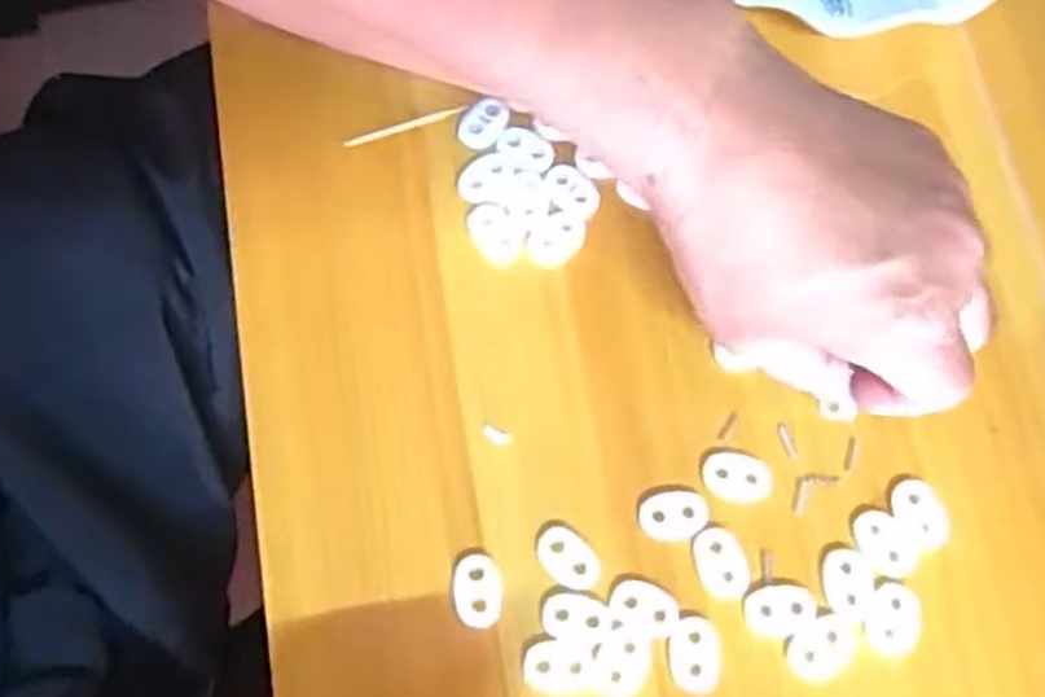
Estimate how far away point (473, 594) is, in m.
0.344
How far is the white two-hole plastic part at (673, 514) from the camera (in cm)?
35.4
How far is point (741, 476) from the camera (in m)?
0.357
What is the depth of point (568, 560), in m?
0.347
